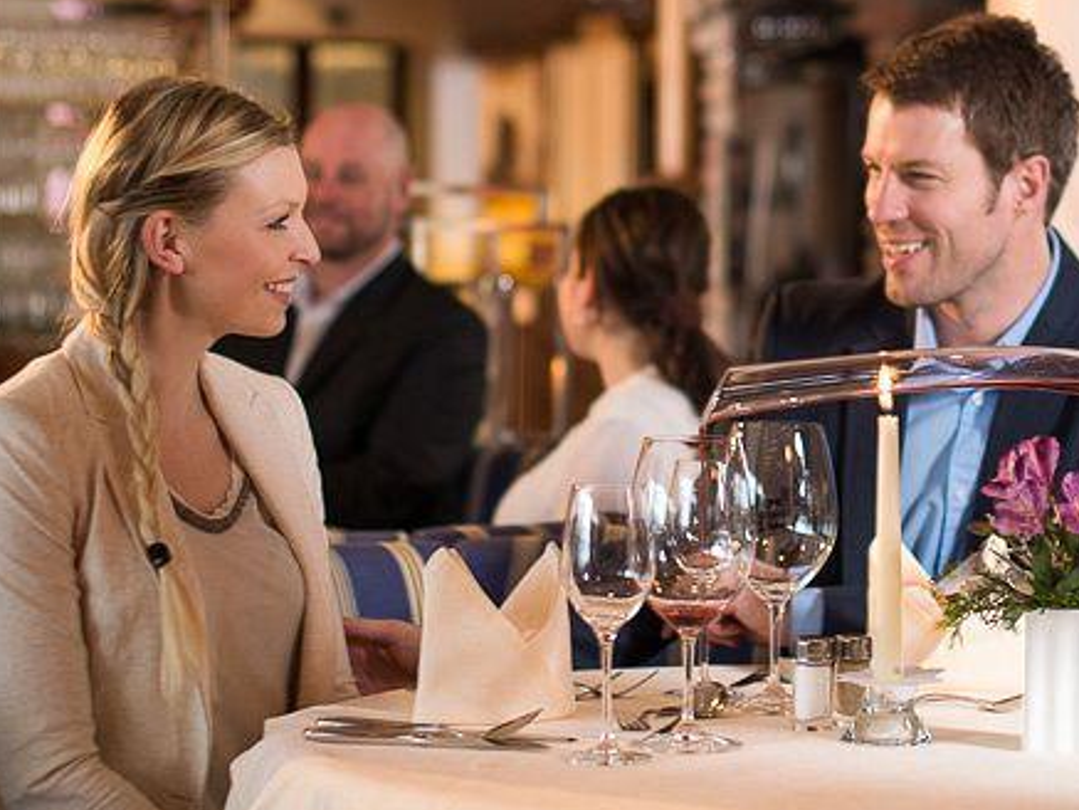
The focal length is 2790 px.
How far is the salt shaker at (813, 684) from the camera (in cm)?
251.0
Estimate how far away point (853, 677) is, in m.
2.506
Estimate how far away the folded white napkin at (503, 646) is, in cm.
240.6
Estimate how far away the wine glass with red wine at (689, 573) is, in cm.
238.5
